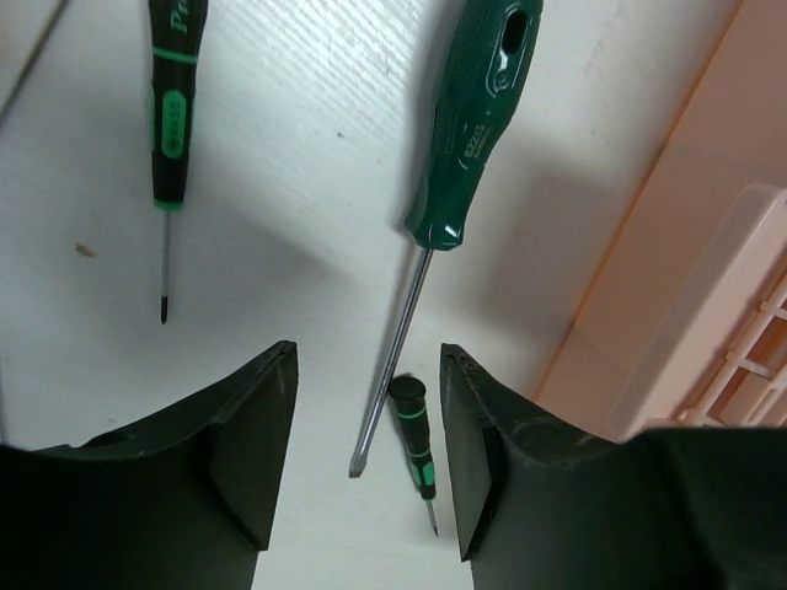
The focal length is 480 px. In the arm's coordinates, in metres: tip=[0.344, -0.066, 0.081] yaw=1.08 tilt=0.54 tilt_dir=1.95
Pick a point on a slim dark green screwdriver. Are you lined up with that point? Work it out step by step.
Slim dark green screwdriver: at (167, 134)
Where the gripper would land: (315, 271)
Offset right in the image: about -0.047 m
Offset up in the image: about 0.060 m
Image right, in the arm's axes = (cos(yaw), sin(yaw)) = (cos(1.08), sin(1.08)) = (0.471, 0.882)
Image up, in the arm's axes = (-sin(yaw), cos(yaw)) = (-0.882, 0.471)
Move = offset right * image right + offset up * image up = -0.047 * (0.471, 0.882) + 0.060 * (-0.882, 0.471) = (-0.075, -0.013) m
Target = tip + move = (0.344, -0.066) + (-0.075, -0.013) = (0.269, -0.079) m
Length of the move = sqrt((-0.075)^2 + (-0.013)^2) = 0.076 m
Lined up (within 0.02 m)? 0.076 >= 0.02, so no
